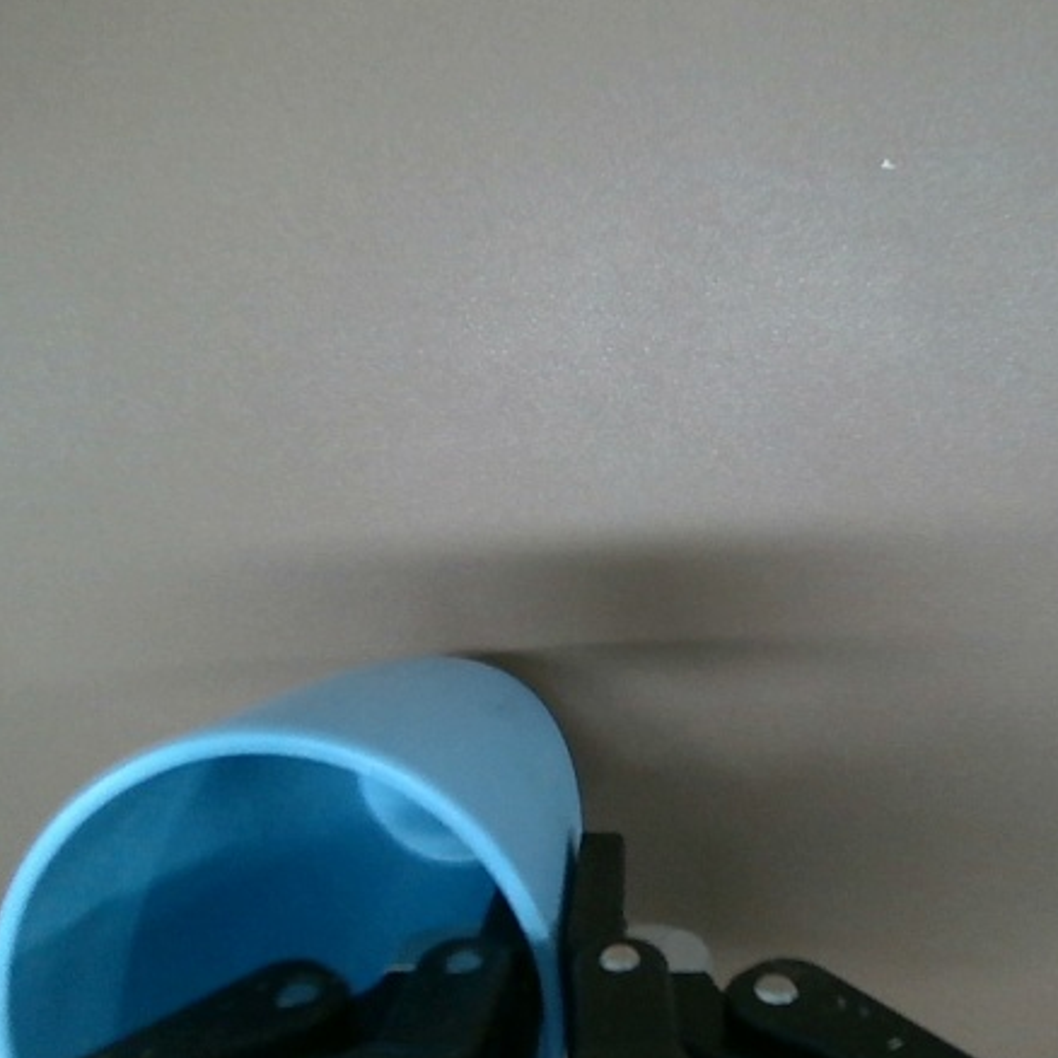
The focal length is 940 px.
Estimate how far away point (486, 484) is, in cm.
21.6
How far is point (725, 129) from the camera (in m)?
0.204
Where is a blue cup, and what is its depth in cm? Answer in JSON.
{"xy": [344, 827], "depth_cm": 21.3}
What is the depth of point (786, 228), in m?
0.206
